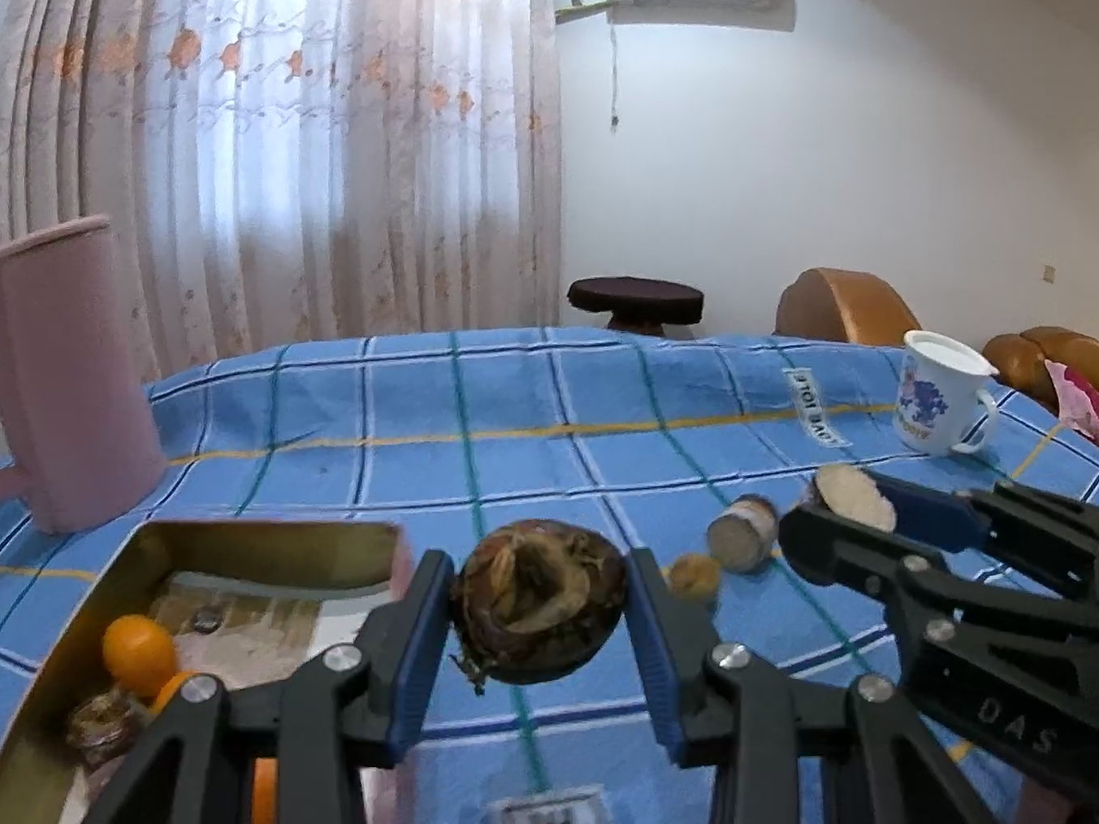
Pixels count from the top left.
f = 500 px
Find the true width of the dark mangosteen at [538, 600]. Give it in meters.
~0.040 meters
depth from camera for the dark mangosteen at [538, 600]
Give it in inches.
~4.0 inches
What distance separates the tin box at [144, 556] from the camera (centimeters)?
~18.7 centimeters
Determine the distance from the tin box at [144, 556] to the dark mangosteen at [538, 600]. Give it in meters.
~0.217 meters
